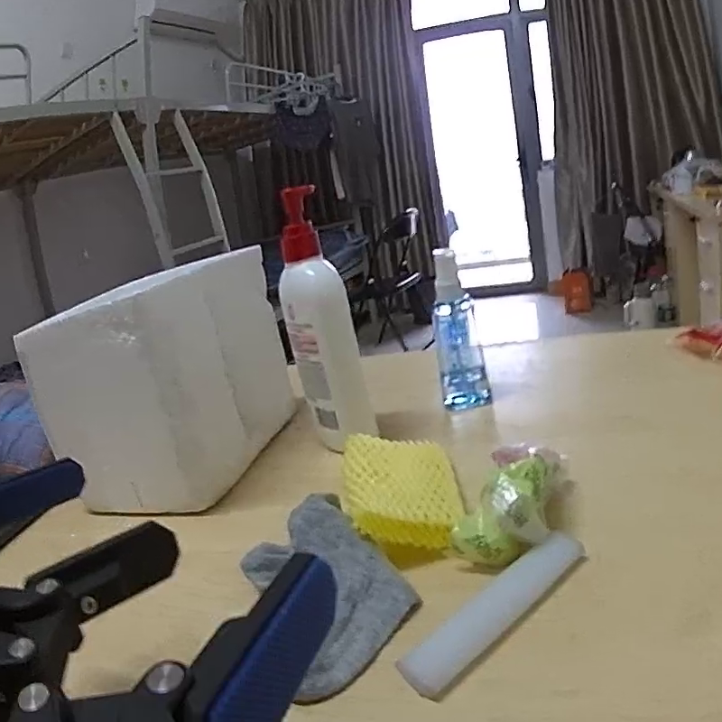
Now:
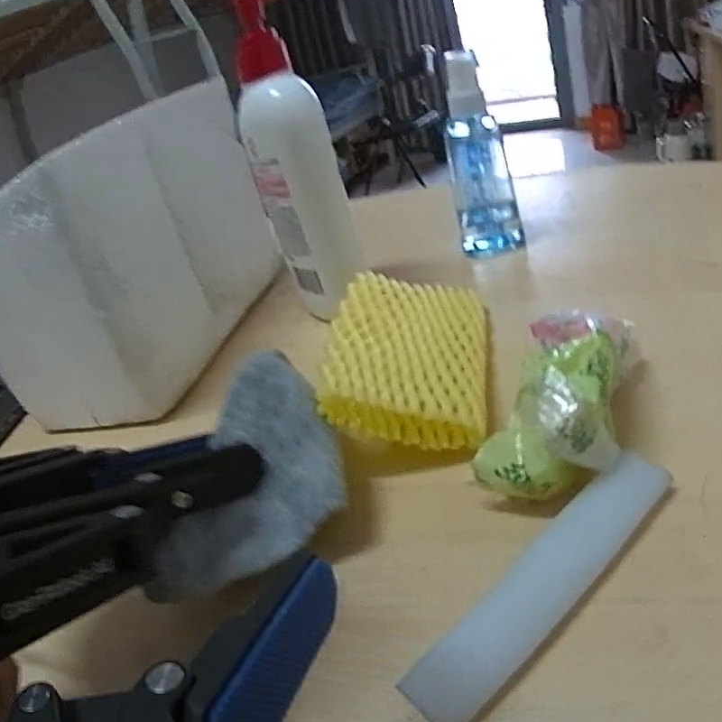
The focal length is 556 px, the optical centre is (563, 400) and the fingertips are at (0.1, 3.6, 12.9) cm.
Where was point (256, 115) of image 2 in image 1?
[296, 288]
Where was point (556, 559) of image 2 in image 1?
[504, 592]
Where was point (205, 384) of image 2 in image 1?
[238, 491]
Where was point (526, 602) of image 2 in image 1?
[483, 616]
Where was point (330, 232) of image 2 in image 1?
[346, 383]
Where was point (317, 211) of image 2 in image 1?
[337, 366]
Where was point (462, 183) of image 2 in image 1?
[445, 352]
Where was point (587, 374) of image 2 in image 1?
[525, 479]
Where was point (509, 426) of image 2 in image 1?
[475, 512]
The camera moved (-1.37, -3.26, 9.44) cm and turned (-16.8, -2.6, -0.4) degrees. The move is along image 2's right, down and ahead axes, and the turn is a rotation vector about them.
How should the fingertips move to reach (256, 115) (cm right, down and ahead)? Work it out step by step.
In image 1: (296, 288)
Lens distortion: too large to triangulate
Depth by eye: about 21.6 cm
Right of the camera: about -15.1 cm
Down from the camera: about -14.0 cm
Offset = (right, down, depth) - fingertips = (-15.1, -14.0, 21.6) - (0.1, 3.6, 12.9) = (-15.2, -17.6, 8.7) cm
Between the fingers? no
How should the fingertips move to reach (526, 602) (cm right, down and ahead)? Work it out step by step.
In image 1: (483, 616)
Lens distortion: small
Corrected for the turn = (483, 616) rotated by (16.8, 2.6, 0.4) degrees = (512, 442)
Disparity in y = 442 - 602 = -160 px
Pixels from centre = 442 - 400 = 42 px
Depth = (focal length * move down - pixels from centre * move ahead) / disparity = (556 * (-3.26) - 42 * 9.44) / (-160) = (-1812.56 - 396.48) / (-160) = -2209.04 / (-160) = 13.8 cm
Right of the camera: about -1.0 cm
Down from the camera: about 5.3 cm
Offset = (right, down, depth) - fingertips = (-1.0, 5.3, 13.8) - (0.1, 3.6, 12.9) = (-1.1, 1.7, 0.9) cm
Between the fingers? maybe
